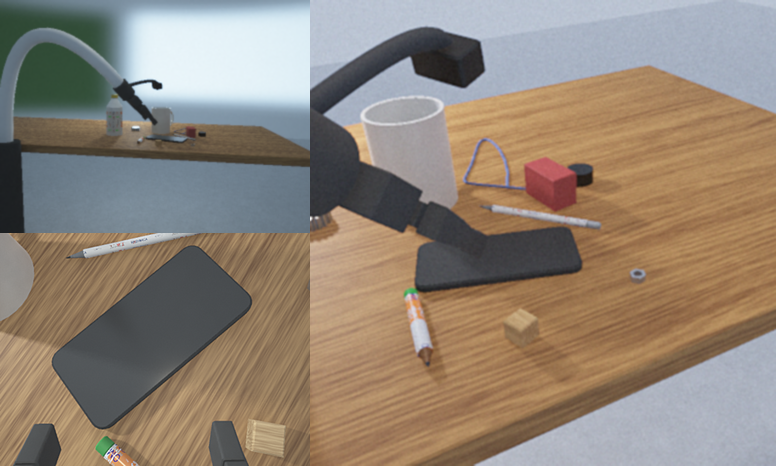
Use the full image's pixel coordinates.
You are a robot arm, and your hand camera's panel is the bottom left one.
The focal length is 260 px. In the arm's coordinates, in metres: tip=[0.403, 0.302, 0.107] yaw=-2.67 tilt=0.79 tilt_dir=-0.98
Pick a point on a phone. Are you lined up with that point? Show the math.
Phone: pixel (149, 335)
Spot straight below the gripper: (155, 425)
Gap right in the image ≈ -0.002 m
Gap up in the image ≈ 0.068 m
Image right, in the arm's axes = (cos(yaw), sin(yaw)) = (cos(-2.67), sin(-2.67)) = (-0.891, -0.454)
Image up, in the arm's axes = (-sin(yaw), cos(yaw)) = (0.454, -0.891)
Move = gap right × image right + gap up × image up = -0.002 × (-0.891, -0.454) + 0.068 × (0.454, -0.891) = (0.033, -0.060) m
Target = tip + move = (0.403, 0.302) + (0.033, -0.060) = (0.436, 0.242) m
Length of the move = √(0.033² + (-0.060)²) = 0.068 m
Lined up (within 0.02 m)? 0.068 ≥ 0.02, so no
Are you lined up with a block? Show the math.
Block: pixel (265, 437)
Spot straight below the gripper: (155, 425)
Gap right in the image ≈ 0.075 m
Gap up in the image ≈ -0.008 m
Image right, in the arm's axes = (cos(yaw), sin(yaw)) = (cos(-2.67), sin(-2.67)) = (-0.891, -0.454)
Image up, in the arm's axes = (-sin(yaw), cos(yaw)) = (0.454, -0.891)
Move = gap right × image right + gap up × image up = 0.075 × (-0.891, -0.454) + (-0.008) × (0.454, -0.891) = (-0.070, -0.027) m
Target = tip + move = (0.403, 0.302) + (-0.070, -0.027) = (0.333, 0.275) m
Length of the move = √((-0.070)² + (-0.027)²) = 0.075 m
Lined up (within 0.02 m)? 0.075 ≥ 0.02, so no
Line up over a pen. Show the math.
Pen: pixel (129, 244)
Spot straight below the gripper: (155, 425)
Gap right in the image ≈ -0.020 m
Gap up in the image ≈ 0.153 m
Image right, in the arm's axes = (cos(yaw), sin(yaw)) = (cos(-2.67), sin(-2.67)) = (-0.891, -0.454)
Image up, in the arm's axes = (-sin(yaw), cos(yaw)) = (0.454, -0.891)
Move = gap right × image right + gap up × image up = -0.020 × (-0.891, -0.454) + 0.153 × (0.454, -0.891) = (0.087, -0.127) m
Target = tip + move = (0.403, 0.302) + (0.087, -0.127) = (0.490, 0.175) m
Length of the move = √(0.087² + (-0.127)²) = 0.154 m
Lined up to begin with (within 0.02 m)? 0.154 ≥ 0.02, so no
